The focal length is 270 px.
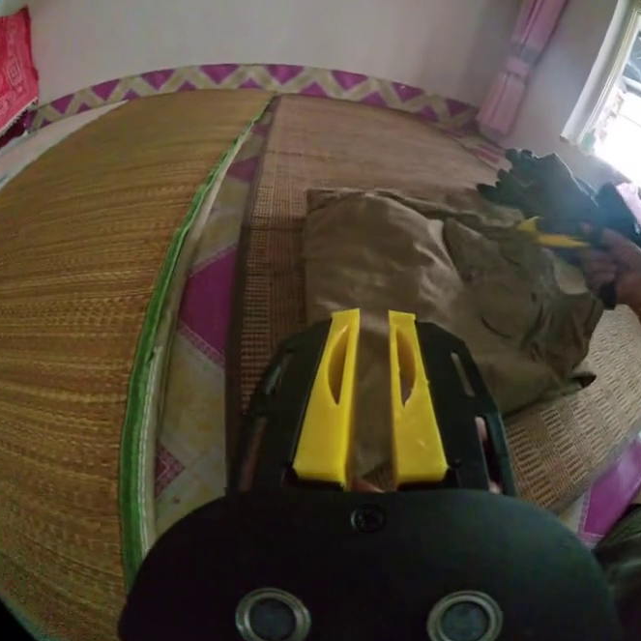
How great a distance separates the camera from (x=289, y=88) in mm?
1429

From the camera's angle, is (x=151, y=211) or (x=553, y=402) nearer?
(x=553, y=402)

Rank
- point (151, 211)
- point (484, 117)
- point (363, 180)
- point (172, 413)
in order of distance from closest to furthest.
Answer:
point (172, 413), point (151, 211), point (363, 180), point (484, 117)

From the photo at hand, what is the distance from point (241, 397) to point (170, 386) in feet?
0.274

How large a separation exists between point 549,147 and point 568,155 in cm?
14.7

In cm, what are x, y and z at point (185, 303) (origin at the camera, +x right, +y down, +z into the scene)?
(-17.4, -2.0, 33.1)

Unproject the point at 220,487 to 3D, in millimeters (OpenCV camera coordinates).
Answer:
(-98, 151, 220)

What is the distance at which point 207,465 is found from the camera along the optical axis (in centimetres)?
23.0

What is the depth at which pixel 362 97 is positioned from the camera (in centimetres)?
151.5

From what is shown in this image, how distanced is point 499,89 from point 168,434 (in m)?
2.419

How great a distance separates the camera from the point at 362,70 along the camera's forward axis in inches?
53.91

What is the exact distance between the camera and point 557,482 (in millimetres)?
220

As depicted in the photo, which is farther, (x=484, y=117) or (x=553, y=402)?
(x=484, y=117)

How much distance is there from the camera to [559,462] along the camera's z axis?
0.235 metres

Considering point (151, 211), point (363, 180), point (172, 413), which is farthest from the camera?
point (363, 180)

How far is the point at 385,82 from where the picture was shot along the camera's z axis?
1.440m

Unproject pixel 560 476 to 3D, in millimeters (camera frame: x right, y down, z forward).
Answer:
(296, 213, 225)

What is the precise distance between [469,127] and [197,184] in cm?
227.3

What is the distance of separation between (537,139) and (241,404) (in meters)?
2.231

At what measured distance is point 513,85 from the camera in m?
1.123

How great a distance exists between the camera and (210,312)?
32.7 centimetres

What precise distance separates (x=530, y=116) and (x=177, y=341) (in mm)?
2325

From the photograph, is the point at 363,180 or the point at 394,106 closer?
the point at 363,180
